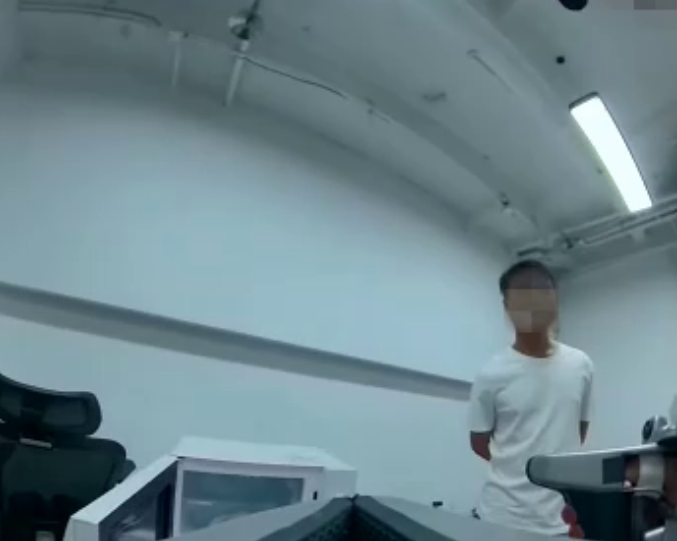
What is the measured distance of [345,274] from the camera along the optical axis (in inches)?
79.69

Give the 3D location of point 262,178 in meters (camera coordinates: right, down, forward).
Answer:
(-0.493, -0.622, 1.997)

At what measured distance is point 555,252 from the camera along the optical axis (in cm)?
296.9

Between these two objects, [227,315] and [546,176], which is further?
[546,176]

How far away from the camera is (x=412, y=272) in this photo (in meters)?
2.31

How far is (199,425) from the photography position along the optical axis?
4.641ft

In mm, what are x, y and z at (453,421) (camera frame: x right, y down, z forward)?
(989, 1242, 2174)

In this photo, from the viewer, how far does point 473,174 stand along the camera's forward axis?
2386mm

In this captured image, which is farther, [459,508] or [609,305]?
[609,305]

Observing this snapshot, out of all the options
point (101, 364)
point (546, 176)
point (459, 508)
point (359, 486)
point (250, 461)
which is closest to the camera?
point (250, 461)

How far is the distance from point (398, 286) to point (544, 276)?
134.8 centimetres

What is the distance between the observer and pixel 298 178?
2.13 m

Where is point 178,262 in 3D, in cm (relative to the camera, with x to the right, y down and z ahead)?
(-87.7, -7.5, 156.8)

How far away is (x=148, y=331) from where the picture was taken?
4.890ft

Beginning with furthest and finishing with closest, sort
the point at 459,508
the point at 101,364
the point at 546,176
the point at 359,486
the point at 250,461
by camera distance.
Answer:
the point at 546,176 > the point at 459,508 > the point at 359,486 > the point at 101,364 > the point at 250,461

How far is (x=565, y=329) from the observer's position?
118.00 inches

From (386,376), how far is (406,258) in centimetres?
92.9

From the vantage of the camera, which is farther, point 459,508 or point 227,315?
point 459,508

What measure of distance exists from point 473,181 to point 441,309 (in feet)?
3.80

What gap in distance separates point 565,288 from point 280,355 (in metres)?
3.49

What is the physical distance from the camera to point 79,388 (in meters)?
1.21

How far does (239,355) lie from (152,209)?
0.98m

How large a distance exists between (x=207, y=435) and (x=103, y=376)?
66.5cm
